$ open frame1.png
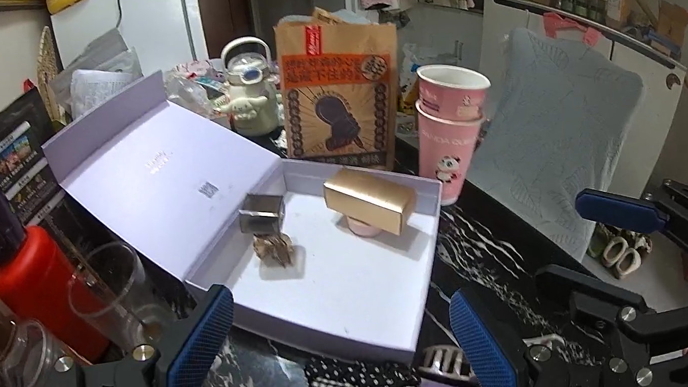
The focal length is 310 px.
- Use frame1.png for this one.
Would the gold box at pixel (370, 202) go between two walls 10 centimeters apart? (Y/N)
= Y
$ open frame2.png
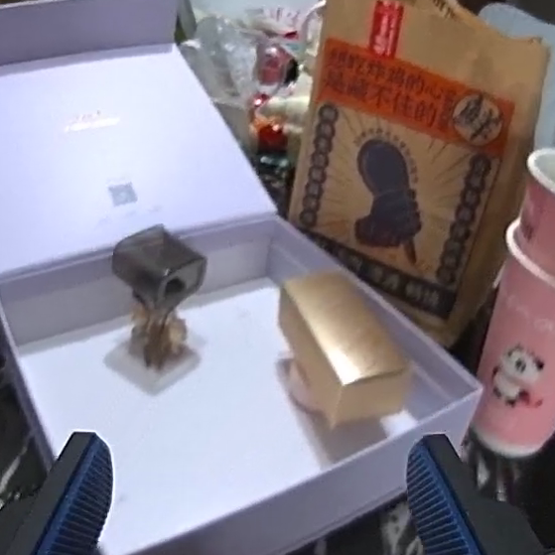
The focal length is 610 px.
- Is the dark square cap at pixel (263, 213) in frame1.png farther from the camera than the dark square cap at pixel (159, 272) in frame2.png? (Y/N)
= N
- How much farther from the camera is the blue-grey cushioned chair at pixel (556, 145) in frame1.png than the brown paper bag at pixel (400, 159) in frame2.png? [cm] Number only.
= 28.9
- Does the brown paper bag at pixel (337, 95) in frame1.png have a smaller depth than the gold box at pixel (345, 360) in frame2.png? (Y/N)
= N
